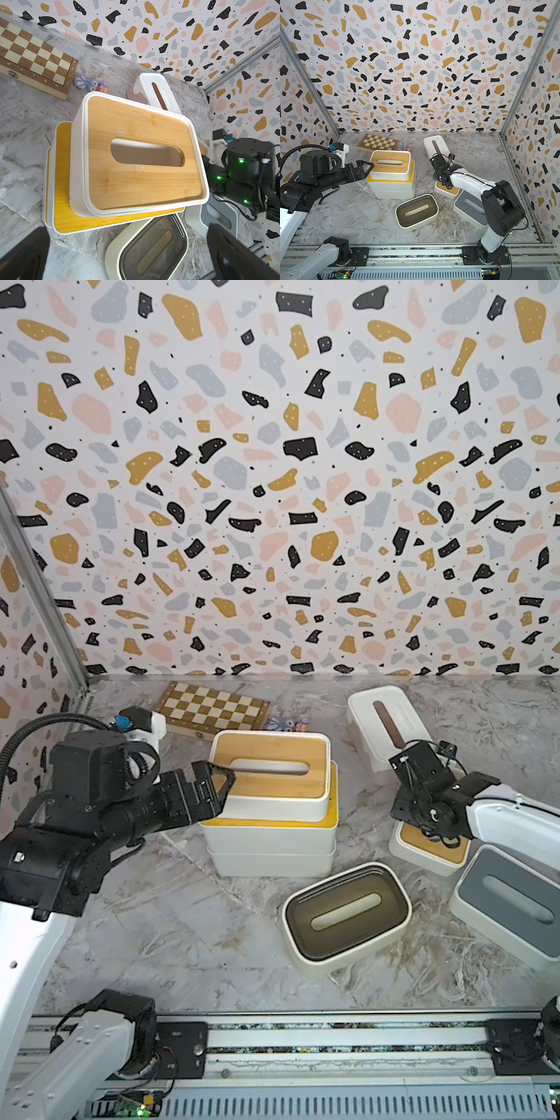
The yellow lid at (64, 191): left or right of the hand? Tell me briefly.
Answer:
I'm going with left.
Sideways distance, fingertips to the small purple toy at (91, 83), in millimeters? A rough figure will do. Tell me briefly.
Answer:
About 108 mm to the left, I think.
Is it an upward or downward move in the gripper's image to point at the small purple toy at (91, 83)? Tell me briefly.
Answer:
That's a move up.
